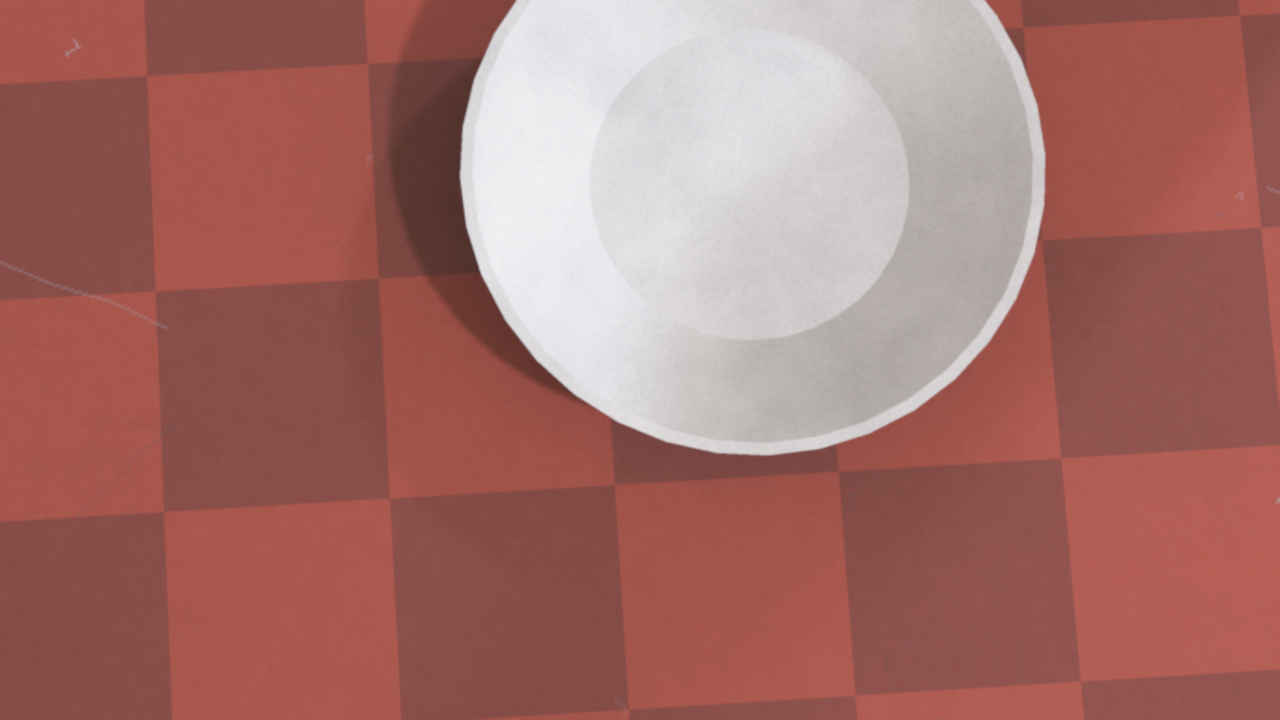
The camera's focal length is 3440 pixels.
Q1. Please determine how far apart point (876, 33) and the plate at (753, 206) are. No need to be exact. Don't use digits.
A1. five centimetres

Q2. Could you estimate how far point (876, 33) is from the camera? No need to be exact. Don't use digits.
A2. eighty-six centimetres

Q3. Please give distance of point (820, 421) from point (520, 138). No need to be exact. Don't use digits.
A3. ten centimetres

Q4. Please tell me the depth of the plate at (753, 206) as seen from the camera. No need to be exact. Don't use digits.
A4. eighty-six centimetres

